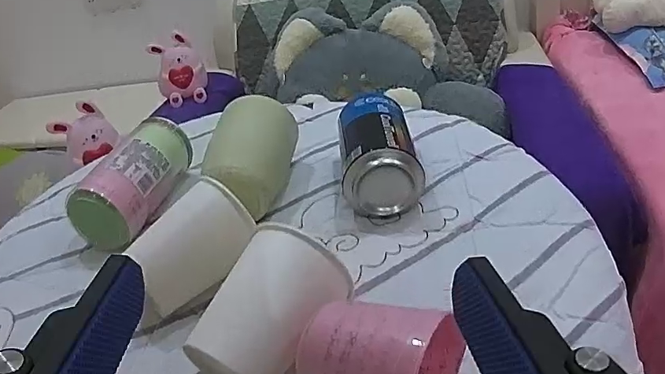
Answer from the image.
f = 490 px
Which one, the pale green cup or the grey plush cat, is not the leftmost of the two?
the grey plush cat
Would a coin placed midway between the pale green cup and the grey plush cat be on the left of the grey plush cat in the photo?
yes
